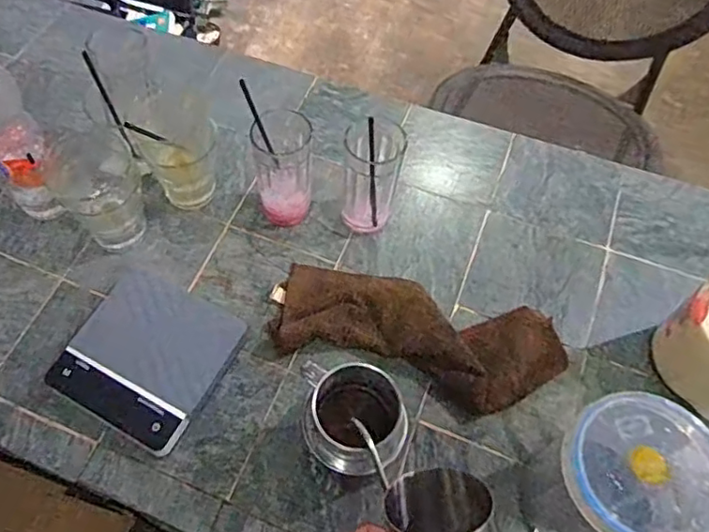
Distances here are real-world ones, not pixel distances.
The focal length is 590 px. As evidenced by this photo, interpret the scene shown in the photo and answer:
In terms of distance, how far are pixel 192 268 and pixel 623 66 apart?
3.246 feet

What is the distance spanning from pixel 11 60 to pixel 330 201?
1.847ft

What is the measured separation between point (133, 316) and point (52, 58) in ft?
1.760

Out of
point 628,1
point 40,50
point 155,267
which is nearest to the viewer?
point 155,267

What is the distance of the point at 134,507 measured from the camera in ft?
1.875

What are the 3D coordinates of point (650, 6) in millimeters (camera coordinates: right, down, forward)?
(524, -465, 1113)

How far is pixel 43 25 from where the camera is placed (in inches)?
37.85

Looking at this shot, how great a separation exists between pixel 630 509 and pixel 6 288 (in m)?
0.684

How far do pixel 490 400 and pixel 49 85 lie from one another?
788 millimetres

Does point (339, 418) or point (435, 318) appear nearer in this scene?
point (339, 418)

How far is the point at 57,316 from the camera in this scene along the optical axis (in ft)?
2.195

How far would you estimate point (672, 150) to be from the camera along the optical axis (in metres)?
2.380

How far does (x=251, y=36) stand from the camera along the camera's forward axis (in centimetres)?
248.8

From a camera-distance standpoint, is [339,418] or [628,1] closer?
[339,418]

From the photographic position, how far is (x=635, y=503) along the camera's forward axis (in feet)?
1.497

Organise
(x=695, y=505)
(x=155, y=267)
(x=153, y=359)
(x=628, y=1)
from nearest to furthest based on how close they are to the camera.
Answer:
(x=695, y=505) < (x=153, y=359) < (x=155, y=267) < (x=628, y=1)

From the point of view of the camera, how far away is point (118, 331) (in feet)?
2.094

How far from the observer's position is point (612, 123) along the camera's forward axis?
1.202 m

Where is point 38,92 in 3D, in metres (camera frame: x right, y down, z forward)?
(-0.485, -0.265, 0.868)

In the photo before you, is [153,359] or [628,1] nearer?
[153,359]

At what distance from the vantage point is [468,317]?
2.280ft

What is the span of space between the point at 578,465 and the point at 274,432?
0.295 metres

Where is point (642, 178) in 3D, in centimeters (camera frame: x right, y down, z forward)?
(38.2, -11.7, 83.2)
